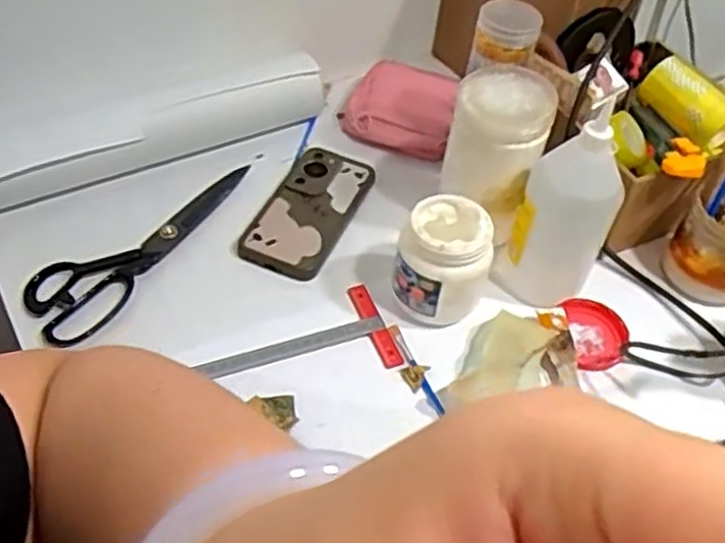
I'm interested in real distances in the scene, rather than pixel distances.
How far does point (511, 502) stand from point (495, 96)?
581mm

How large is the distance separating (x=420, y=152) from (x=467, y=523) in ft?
2.34

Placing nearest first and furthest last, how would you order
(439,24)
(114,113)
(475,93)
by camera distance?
(475,93), (114,113), (439,24)

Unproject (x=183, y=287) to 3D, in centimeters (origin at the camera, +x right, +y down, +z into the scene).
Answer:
(-16.2, 1.4, 68.7)

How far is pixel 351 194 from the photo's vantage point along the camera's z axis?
2.449ft

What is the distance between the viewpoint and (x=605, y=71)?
2.414 feet

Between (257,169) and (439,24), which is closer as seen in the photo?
(257,169)

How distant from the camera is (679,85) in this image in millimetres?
724

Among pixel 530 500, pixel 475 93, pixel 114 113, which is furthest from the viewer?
pixel 114 113

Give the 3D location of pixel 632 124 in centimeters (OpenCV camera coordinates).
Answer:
(25.0, -13.6, 70.0)

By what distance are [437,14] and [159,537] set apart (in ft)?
2.75

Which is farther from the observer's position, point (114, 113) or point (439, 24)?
point (439, 24)

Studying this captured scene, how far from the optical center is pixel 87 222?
75.9 cm

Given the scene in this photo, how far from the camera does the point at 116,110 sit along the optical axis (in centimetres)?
72.8

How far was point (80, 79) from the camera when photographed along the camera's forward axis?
676 mm

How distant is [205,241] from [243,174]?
9.7cm

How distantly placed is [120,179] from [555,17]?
1.503 ft

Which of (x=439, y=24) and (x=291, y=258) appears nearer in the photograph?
(x=291, y=258)

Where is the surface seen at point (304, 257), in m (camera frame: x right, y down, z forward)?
(-0.052, -0.012, 0.683)

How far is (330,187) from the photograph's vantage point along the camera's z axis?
74.5 cm

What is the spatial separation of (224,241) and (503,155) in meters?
0.26

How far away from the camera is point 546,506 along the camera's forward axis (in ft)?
0.35

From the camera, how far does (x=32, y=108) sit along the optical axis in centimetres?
69.3
